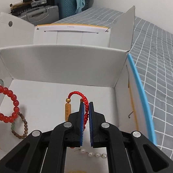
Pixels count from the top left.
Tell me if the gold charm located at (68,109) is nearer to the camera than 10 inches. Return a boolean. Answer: True
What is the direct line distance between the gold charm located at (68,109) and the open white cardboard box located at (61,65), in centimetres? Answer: They're about 11.4 centimetres apart.
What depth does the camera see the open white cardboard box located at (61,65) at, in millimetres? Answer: 222 millimetres from the camera.
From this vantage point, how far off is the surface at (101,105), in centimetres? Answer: Estimated at 24.0 centimetres.
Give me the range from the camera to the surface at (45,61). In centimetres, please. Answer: 21.4 centimetres or so.
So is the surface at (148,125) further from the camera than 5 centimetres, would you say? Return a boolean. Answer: True
